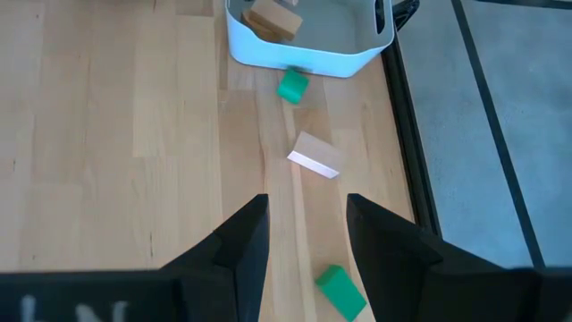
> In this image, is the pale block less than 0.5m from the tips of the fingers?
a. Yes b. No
a. Yes
